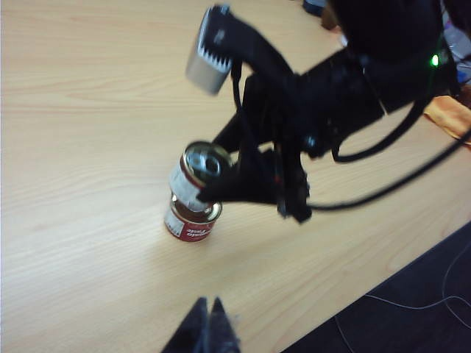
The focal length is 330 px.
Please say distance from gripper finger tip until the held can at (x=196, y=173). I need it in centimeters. 19.8 cm
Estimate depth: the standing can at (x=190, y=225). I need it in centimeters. 33.1 cm
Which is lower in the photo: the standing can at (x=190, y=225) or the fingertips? the fingertips
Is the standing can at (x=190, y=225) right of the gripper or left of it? left
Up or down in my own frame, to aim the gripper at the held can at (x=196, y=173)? down
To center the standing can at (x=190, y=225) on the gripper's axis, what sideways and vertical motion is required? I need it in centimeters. left: 4.3 cm / down: 12.3 cm
